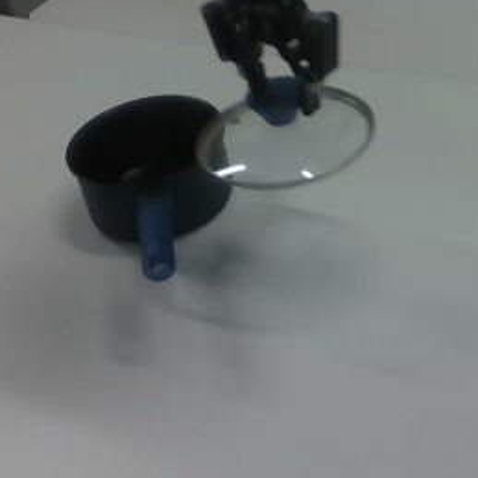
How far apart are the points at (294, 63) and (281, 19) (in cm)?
4.3
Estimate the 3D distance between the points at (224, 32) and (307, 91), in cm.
9.8
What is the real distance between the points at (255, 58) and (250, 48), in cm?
2.5
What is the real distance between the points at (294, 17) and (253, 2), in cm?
3.9
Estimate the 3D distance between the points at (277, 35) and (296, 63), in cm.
3.1
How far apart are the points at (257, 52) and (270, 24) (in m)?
0.07
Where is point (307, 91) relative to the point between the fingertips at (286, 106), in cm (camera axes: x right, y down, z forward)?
2.1, -1.3, -3.7
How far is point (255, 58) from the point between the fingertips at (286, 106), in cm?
5.4
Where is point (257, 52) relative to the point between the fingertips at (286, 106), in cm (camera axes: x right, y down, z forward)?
-2.7, -5.0, -0.4
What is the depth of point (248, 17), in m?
1.00
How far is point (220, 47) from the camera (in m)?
1.04
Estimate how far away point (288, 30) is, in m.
0.98
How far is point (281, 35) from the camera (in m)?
0.99
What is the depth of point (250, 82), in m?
1.05
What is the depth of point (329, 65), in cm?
99.9
